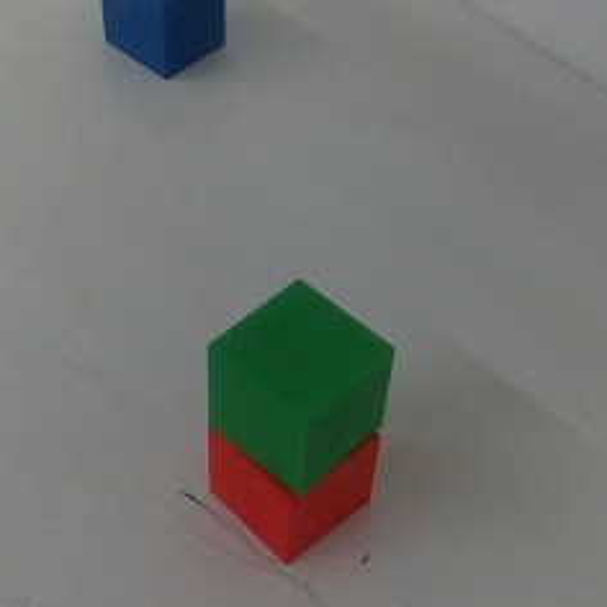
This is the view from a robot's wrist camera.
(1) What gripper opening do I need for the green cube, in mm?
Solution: ~67 mm
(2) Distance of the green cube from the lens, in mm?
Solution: ~424 mm
